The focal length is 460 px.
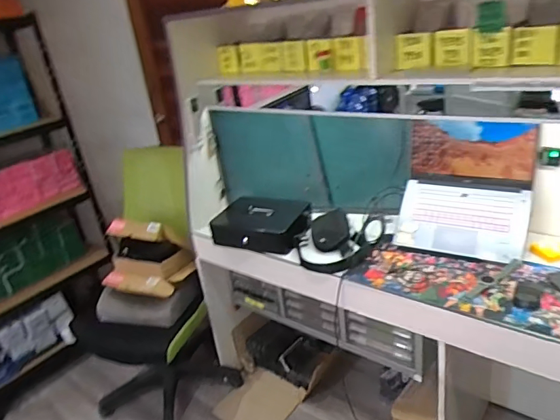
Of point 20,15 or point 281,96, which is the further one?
point 281,96

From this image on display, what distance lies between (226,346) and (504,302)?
1.185 meters

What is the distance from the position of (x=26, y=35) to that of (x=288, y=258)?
1.403m

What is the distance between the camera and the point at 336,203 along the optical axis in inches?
64.42

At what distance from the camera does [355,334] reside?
1550mm

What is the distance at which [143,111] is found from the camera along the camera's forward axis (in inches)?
94.30

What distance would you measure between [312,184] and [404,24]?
0.629 meters

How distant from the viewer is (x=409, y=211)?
1435mm

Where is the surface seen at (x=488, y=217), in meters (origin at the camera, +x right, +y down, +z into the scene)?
(0.606, 0.021, 1.323)

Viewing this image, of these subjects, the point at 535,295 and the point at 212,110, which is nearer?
the point at 535,295

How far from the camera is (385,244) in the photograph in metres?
1.432

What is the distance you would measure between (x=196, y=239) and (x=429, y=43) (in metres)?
1.020

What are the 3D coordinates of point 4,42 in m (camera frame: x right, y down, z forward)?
(-1.198, -0.729, 1.985)

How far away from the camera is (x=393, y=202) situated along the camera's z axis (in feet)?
4.886

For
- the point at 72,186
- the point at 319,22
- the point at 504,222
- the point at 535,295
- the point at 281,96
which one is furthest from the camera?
the point at 281,96

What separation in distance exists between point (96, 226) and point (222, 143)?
0.826 m

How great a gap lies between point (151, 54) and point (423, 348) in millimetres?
1671

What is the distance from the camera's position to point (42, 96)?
198.1cm

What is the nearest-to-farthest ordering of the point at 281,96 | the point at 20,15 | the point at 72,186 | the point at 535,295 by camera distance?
the point at 535,295, the point at 20,15, the point at 72,186, the point at 281,96

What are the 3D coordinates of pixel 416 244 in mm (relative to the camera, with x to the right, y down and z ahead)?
(416, 105, 1395)

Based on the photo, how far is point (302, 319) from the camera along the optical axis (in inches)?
67.96

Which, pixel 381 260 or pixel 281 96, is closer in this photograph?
pixel 381 260

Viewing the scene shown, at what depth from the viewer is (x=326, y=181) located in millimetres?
1634
